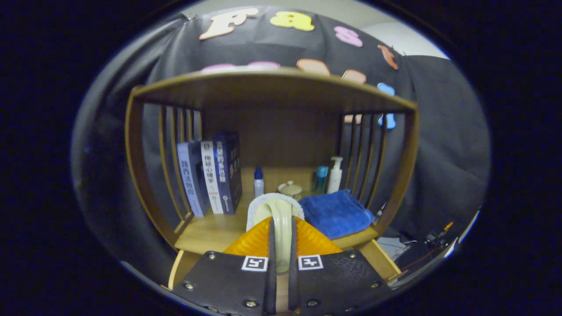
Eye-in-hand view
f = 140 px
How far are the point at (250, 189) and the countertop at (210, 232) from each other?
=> About 27.7 cm apart.
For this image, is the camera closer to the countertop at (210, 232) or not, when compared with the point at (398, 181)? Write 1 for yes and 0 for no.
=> 0
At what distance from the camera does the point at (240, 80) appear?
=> Maybe 16.7 cm.
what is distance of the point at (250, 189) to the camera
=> Somewhere near 55.8 cm.
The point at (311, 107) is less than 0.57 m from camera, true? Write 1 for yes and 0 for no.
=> 1
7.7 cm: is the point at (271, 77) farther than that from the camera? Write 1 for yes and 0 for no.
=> 1
